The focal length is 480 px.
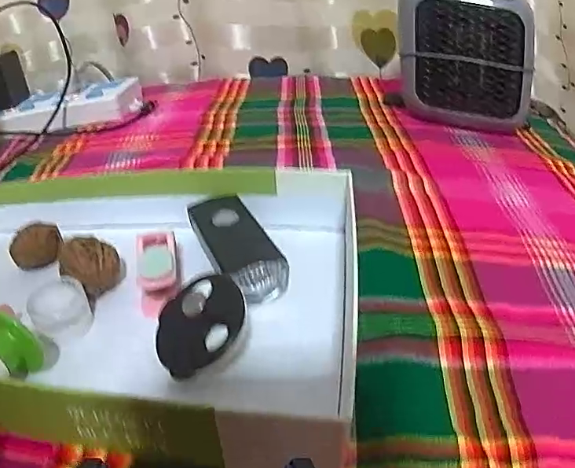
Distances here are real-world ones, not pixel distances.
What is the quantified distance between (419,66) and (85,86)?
0.34m

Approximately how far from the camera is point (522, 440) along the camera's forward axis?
0.15m

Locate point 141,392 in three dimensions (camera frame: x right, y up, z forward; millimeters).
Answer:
(-55, -59, 169)

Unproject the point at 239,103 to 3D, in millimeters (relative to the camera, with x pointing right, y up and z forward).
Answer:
(-42, 129, 464)

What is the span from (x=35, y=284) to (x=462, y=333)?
8.25 inches

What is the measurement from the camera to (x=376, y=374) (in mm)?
176

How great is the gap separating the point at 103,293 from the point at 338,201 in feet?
0.41

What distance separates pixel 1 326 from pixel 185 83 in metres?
0.45

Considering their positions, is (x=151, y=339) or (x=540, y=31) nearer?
(x=151, y=339)

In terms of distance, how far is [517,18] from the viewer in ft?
1.12

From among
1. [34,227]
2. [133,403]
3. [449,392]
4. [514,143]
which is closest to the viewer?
[133,403]

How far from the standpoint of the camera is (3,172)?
0.37 m

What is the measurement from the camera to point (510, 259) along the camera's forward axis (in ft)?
0.80

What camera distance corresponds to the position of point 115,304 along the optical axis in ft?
0.70

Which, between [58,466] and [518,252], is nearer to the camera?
[58,466]

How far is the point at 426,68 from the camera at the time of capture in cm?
38.6

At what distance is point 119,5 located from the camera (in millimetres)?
535

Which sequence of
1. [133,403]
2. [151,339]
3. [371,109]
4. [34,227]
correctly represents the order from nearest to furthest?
[133,403] < [151,339] < [34,227] < [371,109]

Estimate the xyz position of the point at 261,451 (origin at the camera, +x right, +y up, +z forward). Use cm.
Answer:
(-0.6, -6.3, 13.2)

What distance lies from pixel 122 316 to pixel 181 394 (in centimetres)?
5.6

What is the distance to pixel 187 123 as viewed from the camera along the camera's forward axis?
1.386ft

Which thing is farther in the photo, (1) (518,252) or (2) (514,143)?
(2) (514,143)

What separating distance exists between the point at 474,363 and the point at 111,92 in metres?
0.42
